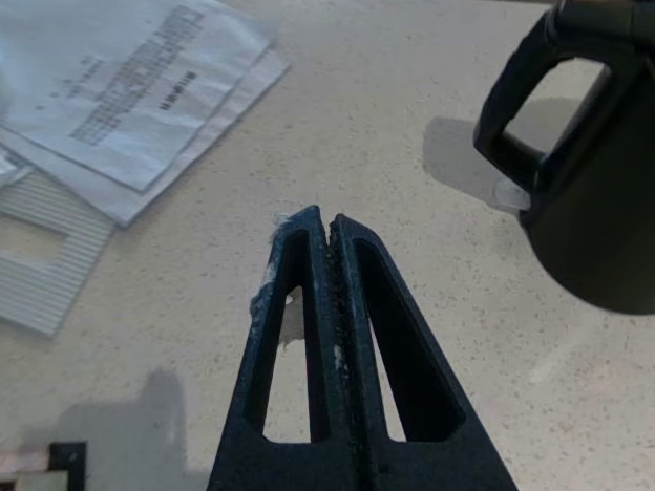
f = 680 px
A straight line from the surface at column 101, row 253 to the surface at column 222, row 89 would be 18.0 centimetres long.
Along the camera's viewing axis, the surface at column 490, row 316 is 49.4 centimetres out.
The surface at column 230, row 277 appears at a camera distance of 50.2 centimetres.
The estimated depth of the surface at column 134, row 462 from the camera is 43.3 centimetres.
The estimated depth of the surface at column 222, row 89 from the camera is 58.3 centimetres.
The real-world distance between the surface at column 619, row 421 and the surface at column 134, row 462 is approximately 32.1 centimetres.
